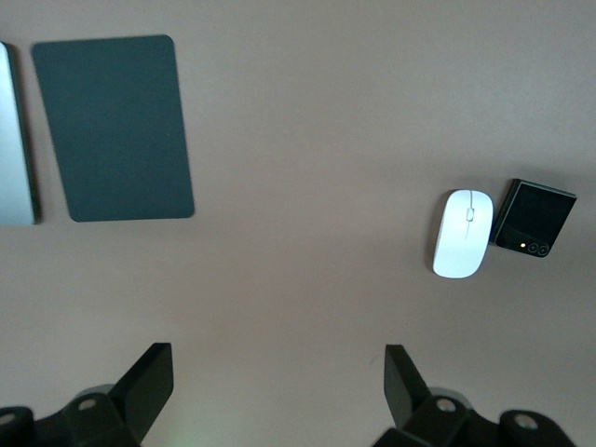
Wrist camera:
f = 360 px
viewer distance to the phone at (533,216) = 16.8 inches
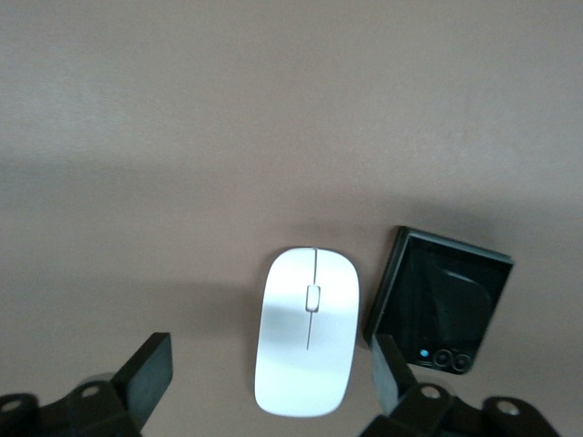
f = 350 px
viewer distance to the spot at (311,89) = 8.1 inches
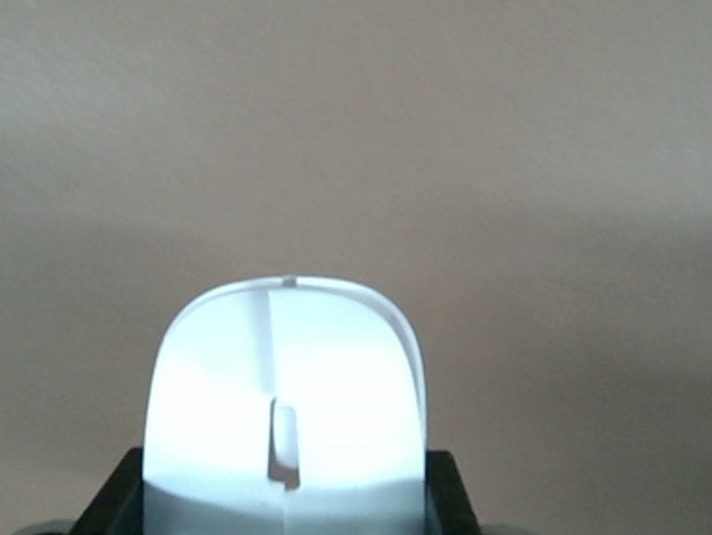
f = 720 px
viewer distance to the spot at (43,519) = 13.3 inches
